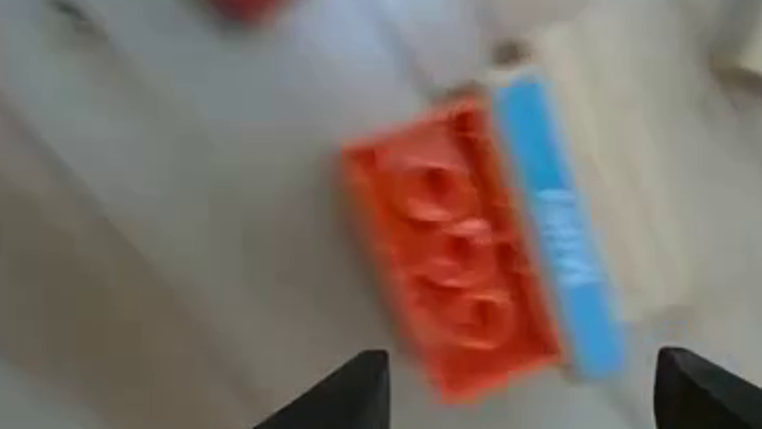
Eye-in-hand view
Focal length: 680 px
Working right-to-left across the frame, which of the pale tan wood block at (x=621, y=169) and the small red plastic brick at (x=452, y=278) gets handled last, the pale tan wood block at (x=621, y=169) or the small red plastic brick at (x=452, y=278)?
the small red plastic brick
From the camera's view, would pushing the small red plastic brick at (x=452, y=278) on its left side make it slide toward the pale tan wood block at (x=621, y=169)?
yes
